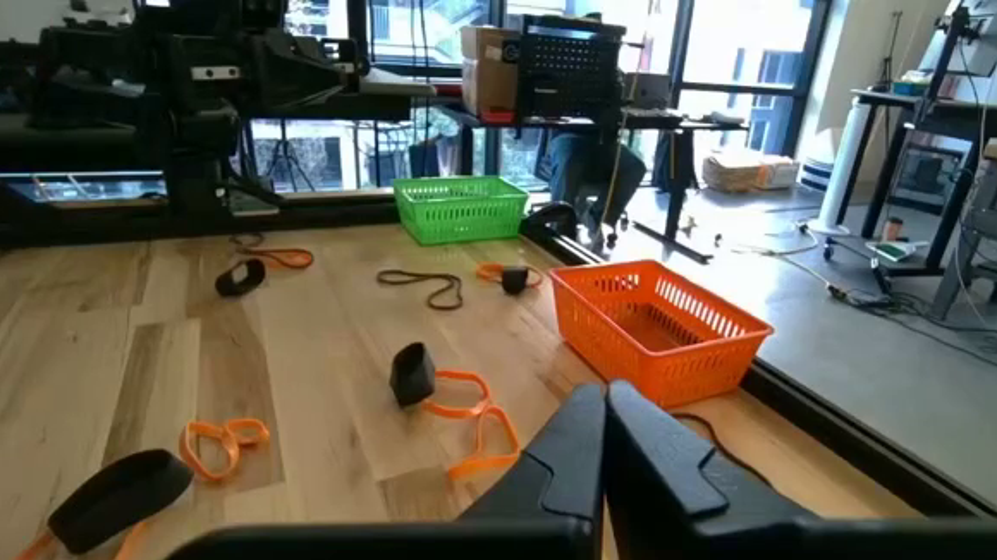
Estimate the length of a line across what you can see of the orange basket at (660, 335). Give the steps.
Actual size ≈ 16.4 cm
Edge pixels: (551, 275), (738, 380)
Size in pixels = sqrt((738 - 551)^2 + (380 - 275)^2) = 214 px
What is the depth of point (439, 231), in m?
0.655
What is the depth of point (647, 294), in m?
0.507
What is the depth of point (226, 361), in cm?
40.4
